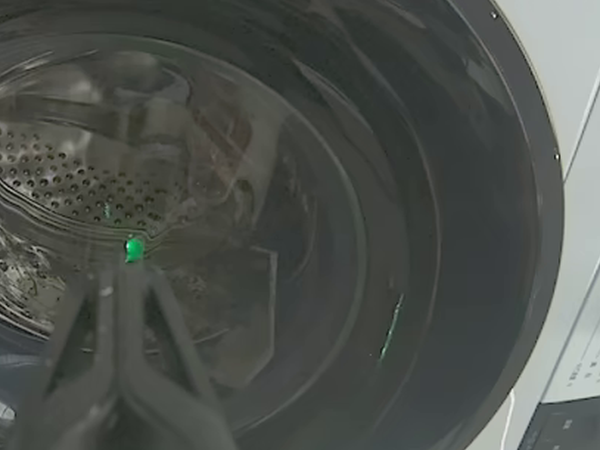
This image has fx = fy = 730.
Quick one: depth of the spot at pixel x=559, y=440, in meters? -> 0.597 m
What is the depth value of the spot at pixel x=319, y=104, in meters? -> 0.378 m
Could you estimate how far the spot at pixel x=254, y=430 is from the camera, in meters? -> 0.502 m
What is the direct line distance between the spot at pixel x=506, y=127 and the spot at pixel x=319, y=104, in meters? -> 0.090 m
